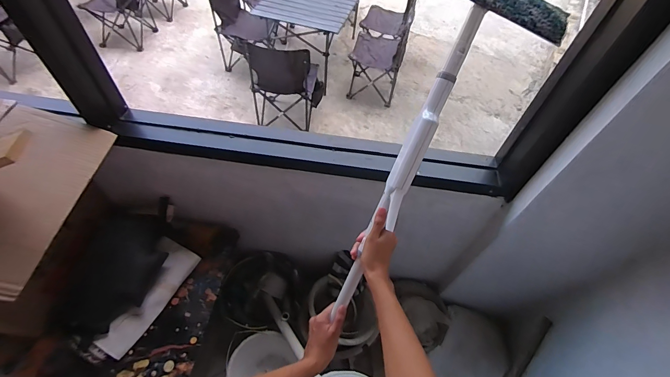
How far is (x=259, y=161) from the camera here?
82.9 centimetres

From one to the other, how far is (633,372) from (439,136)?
1.677 metres

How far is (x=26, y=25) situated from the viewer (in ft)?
2.070

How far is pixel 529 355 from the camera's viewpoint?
1.052 meters

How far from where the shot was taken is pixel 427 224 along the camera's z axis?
954mm

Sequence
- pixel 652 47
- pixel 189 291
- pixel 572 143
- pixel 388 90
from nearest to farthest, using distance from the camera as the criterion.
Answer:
pixel 652 47 → pixel 572 143 → pixel 189 291 → pixel 388 90

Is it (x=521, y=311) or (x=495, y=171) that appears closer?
(x=495, y=171)

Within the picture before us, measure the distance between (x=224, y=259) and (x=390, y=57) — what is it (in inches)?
67.39

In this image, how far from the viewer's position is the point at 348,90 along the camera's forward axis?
2.273 metres

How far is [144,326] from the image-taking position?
91.1 centimetres

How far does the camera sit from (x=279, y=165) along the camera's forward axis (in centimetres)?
82.1

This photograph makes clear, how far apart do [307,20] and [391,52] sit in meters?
0.565

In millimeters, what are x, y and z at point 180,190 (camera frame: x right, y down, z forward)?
(-486, 7, 1032)

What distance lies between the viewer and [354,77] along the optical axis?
2240mm

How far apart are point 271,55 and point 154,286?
4.218 feet

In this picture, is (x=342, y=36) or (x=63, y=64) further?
(x=342, y=36)

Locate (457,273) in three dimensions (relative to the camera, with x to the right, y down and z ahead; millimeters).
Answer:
(408, 283, 1095)

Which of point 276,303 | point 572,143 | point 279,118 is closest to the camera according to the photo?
point 572,143

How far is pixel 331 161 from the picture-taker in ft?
2.678

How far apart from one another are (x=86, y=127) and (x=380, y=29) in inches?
83.80

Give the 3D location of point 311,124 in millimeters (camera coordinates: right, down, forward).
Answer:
(-144, -395, 2030)

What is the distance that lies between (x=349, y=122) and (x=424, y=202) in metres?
1.307
